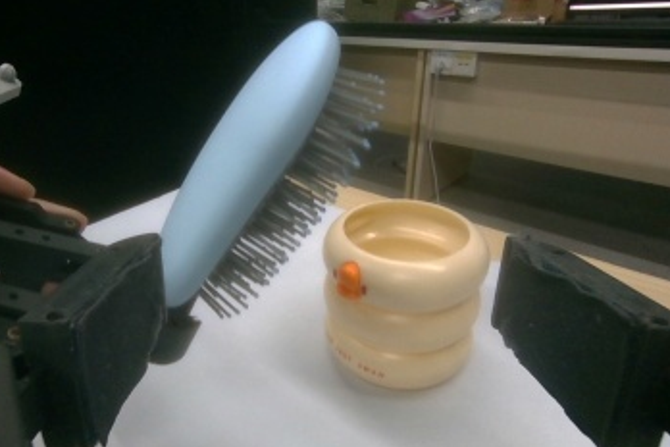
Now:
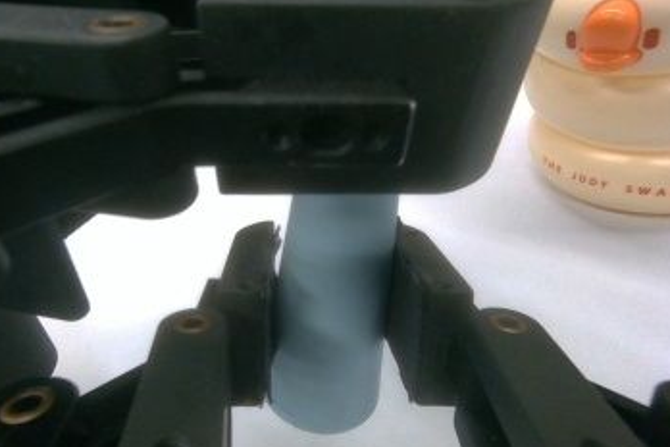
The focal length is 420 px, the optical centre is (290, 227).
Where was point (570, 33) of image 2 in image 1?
[335, 271]
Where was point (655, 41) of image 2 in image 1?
[365, 292]
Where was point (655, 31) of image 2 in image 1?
[364, 287]
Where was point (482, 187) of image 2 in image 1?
[293, 339]
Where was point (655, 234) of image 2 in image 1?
[373, 397]
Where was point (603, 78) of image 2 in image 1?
[349, 299]
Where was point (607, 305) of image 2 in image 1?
[331, 439]
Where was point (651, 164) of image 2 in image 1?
[371, 354]
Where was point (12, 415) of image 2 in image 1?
on the gripper
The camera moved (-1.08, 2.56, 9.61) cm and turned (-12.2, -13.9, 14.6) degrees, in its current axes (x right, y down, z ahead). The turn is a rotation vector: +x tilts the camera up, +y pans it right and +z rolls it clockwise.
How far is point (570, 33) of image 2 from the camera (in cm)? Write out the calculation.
Match in image 1: (335, 271)
Lens distortion: small
With the camera's turn undone = (335, 271) rotated by (12.2, 13.9, -14.6) degrees = (441, 154)
Parallax in x = 441 - 570 = -129 px
Pixels from centre = 441 - 290 = 151 px
Depth = (focal length * move right - pixels from centre * move ahead) / parallax = (420 * (-1.08) - 151 * 9.61) / (-129) = (-453.6 - 1451.11) / (-129) = -1904.71 / (-129) = 14.8 cm
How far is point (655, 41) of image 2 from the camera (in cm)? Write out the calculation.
Match in image 1: (365, 292)
Lens distortion: small
With the camera's turn undone = (365, 292) rotated by (12.2, 13.9, -14.6) degrees = (479, 168)
Parallax in x = 479 - 655 = -176 px
Pixels from centre = 479 - 290 = 189 px
Depth = (focal length * move right - pixels from centre * move ahead) / parallax = (420 * (-1.08) - 189 * 9.61) / (-176) = (-453.6 - 1816.29) / (-176) = -2269.89 / (-176) = 12.9 cm
